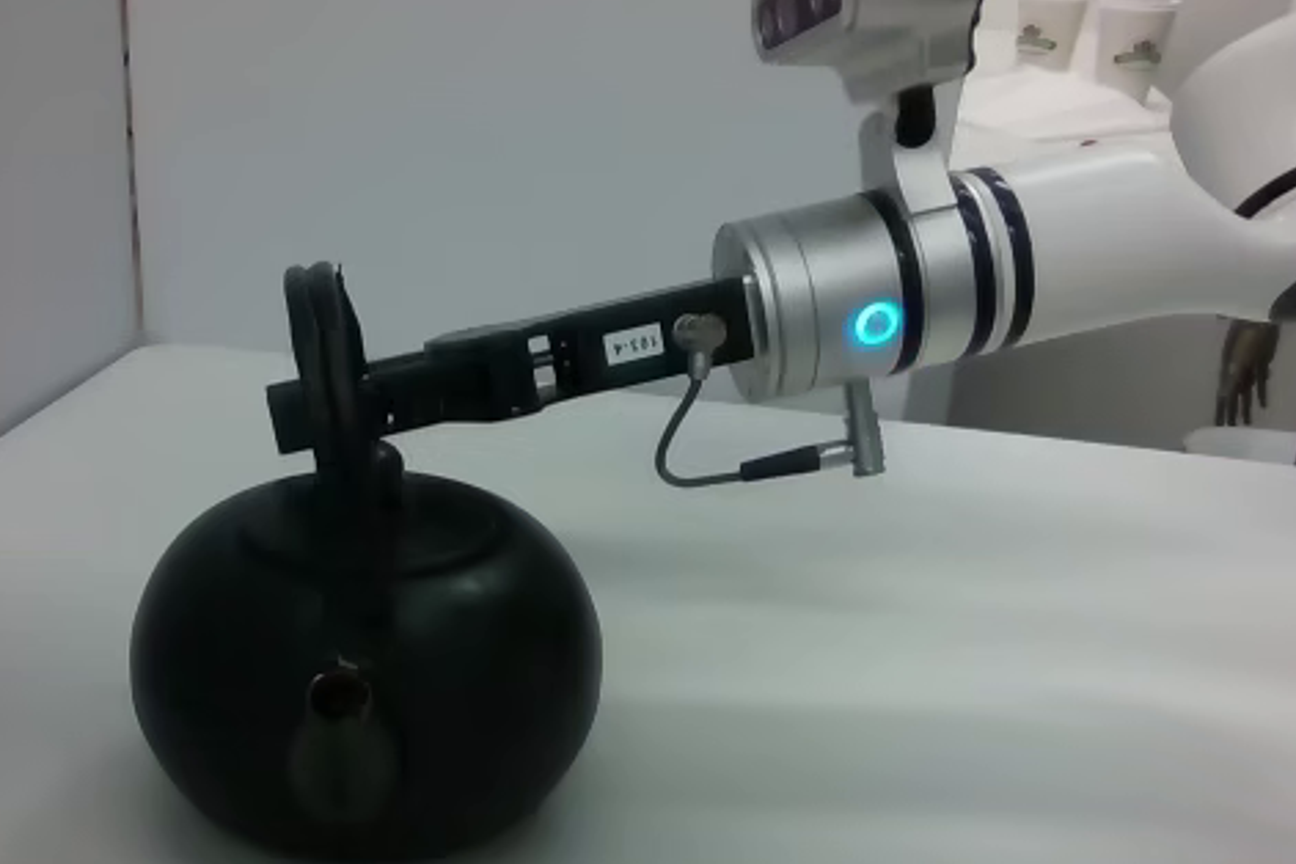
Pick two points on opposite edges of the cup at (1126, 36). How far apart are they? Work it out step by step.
Physical size ≈ 7.3 cm
Edge pixels: (1100, 28), (1165, 49)
Size in pixels = √((1165 − 1100)² + (49 − 28)²) = 68 px
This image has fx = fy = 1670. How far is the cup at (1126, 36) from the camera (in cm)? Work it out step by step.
Depth = focal length × physical size / size in pixels = 1670 × 7.3 / 68 = 179.3 cm
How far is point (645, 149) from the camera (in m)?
0.789
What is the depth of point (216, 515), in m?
0.469
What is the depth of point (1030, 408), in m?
1.805
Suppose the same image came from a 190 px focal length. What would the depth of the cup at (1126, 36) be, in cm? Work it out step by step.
Depth = focal length × physical size / size in pixels = 190 × 7.3 / 68 = 20.4 cm
